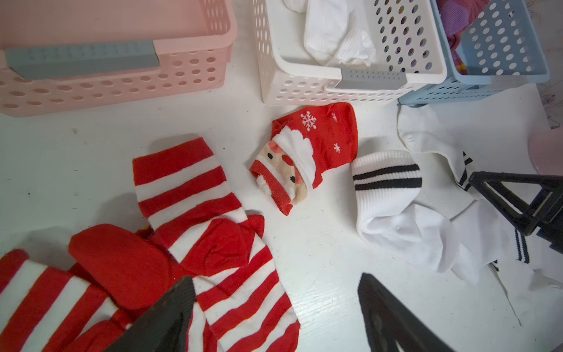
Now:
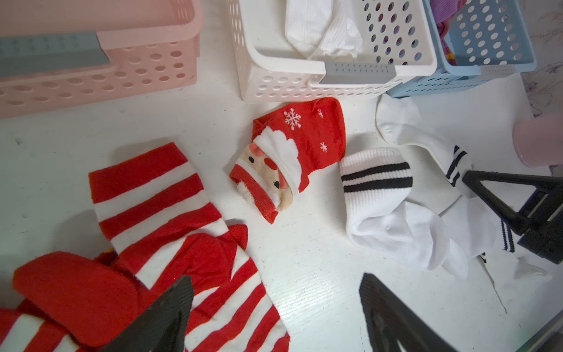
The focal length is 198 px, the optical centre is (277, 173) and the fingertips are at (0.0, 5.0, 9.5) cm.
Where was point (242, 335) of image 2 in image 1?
[256, 316]
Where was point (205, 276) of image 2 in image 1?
[227, 256]
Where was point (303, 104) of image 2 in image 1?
[319, 108]
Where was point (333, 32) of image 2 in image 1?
[349, 43]
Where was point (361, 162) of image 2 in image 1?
[373, 163]
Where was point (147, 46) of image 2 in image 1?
[188, 53]
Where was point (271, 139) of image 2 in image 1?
[289, 137]
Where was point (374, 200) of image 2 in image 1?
[384, 199]
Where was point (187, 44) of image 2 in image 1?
[221, 51]
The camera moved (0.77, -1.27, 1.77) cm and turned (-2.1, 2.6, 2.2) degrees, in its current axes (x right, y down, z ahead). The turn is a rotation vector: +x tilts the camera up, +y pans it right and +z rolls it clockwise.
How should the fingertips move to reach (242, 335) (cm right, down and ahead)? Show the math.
Match in image 1: (256, 316)
Lens distortion: small
Without the rotation = (256, 316) rotated by (2.1, -2.6, -2.2) degrees = (253, 307)
Parallax in y = 307 - 335 = -28 px
Pixels from centre = 307 - 173 = 134 px
Depth = (focal length * move down - pixels from centre * move ahead) / parallax = (198 * (-1.27) - 134 * 1.77) / (-28) = (-251.46 - 237.18) / (-28) = -488.64 / (-28) = 17.5 cm
Right of the camera ~ -3.1 cm
Down from the camera ~ 13.5 cm
From the fingertips = (right, down, depth) - fingertips = (-3.1, 13.5, 17.5) - (0.0, 5.0, 9.5) = (-3.1, 8.5, 8.0) cm
Between the fingers? no
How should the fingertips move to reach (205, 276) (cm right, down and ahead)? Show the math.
Match in image 1: (227, 256)
Lens distortion: small
Without the rotation = (227, 256) rotated by (2.1, -2.6, -2.2) degrees = (221, 251)
Parallax in y = 251 - 276 = -25 px
Pixels from centre = 251 - 173 = 78 px
Depth = (focal length * move down - pixels from centre * move ahead) / parallax = (198 * (-1.27) - 78 * 1.77) / (-25) = (-251.46 - 138.06) / (-25) = -389.52 / (-25) = 15.6 cm
Right of the camera ~ -5.7 cm
Down from the camera ~ 7.6 cm
From the fingertips = (right, down, depth) - fingertips = (-5.7, 7.6, 15.6) - (0.0, 5.0, 9.5) = (-5.7, 2.6, 6.1) cm
Between the fingers? no
